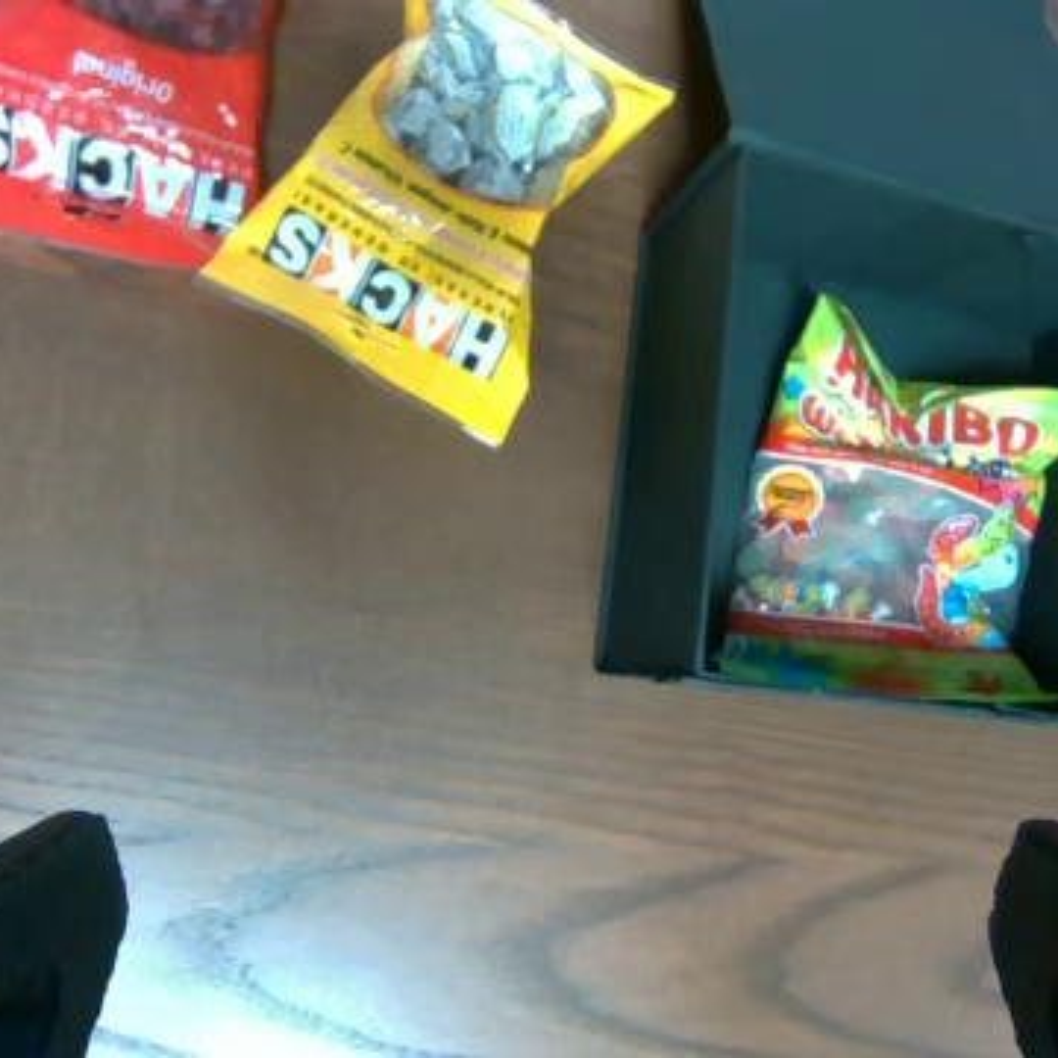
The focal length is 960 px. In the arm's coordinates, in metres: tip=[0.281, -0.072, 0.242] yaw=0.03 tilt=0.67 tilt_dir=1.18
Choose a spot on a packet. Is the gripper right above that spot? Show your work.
Packet: at (77, 136)
Where the gripper would land: (319, 725)
Gap right in the image ≈ -0.088 m
Gap up in the image ≈ 0.190 m
Image right, in the arm's axes = (cos(yaw), sin(yaw)) = (cos(0.03), sin(0.03)) = (1.000, 0.030)
Image up, in the arm's axes = (-sin(yaw), cos(yaw)) = (-0.030, 1.000)
Move = gap right * image right + gap up * image up = -0.088 * (1.000, 0.030) + 0.190 * (-0.030, 1.000) = (-0.094, 0.187) m
Goal = tip + move = (0.281, -0.072) + (-0.094, 0.187) = (0.187, 0.115) m
Distance to move = sqrt((-0.094)^2 + 0.187^2) = 0.209 m
Lined up (within 0.02 m)? 0.209 >= 0.02, so no
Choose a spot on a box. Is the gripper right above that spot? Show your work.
Box: at (918, 189)
Where the gripper would land: (319, 725)
Gap right in the image ≈ 0.191 m
Gap up in the image ≈ 0.189 m
Image right, in the arm's axes = (cos(yaw), sin(yaw)) = (cos(0.03), sin(0.03)) = (1.000, 0.030)
Image up, in the arm's axes = (-sin(yaw), cos(yaw)) = (-0.030, 1.000)
Move = gap right * image right + gap up * image up = 0.191 * (1.000, 0.030) + 0.189 * (-0.030, 1.000) = (0.185, 0.195) m
Goal = tip + move = (0.281, -0.072) + (0.185, 0.195) = (0.466, 0.123) m
Distance to move = sqrt(0.185^2 + 0.195^2) = 0.269 m
Lined up (within 0.02 m)? 0.269 >= 0.02, so no
